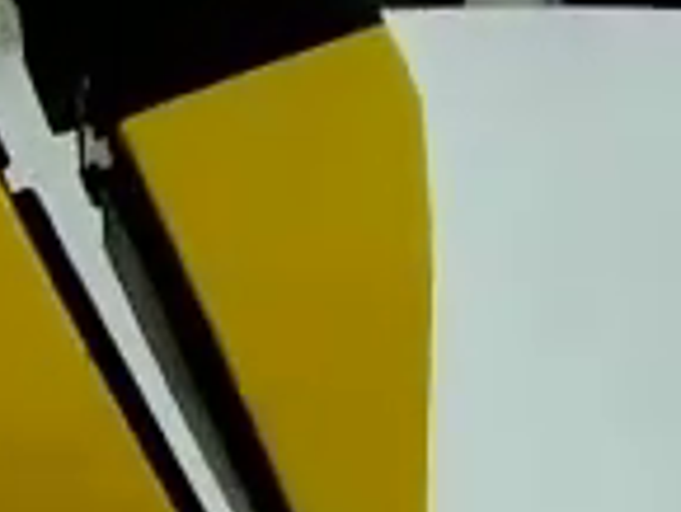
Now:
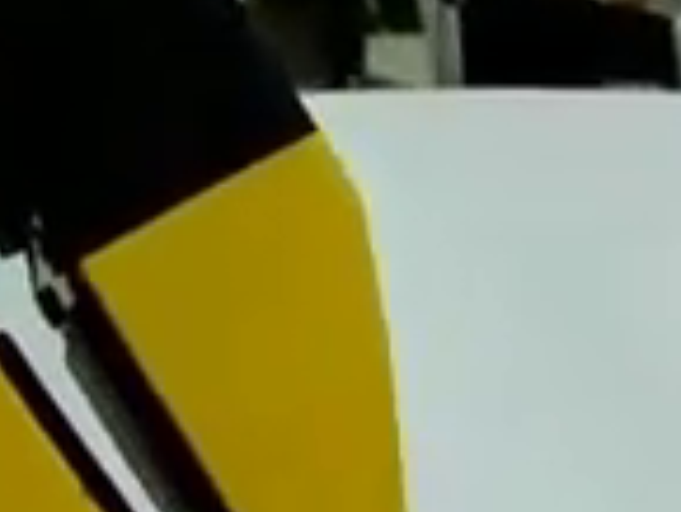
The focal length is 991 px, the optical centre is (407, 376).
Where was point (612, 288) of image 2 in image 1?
out of view
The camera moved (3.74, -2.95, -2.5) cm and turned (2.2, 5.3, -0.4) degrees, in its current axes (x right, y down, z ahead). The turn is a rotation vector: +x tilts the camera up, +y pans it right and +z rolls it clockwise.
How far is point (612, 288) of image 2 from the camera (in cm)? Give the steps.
Match in image 1: out of view, so can't triangulate
Depth: about 53.5 cm
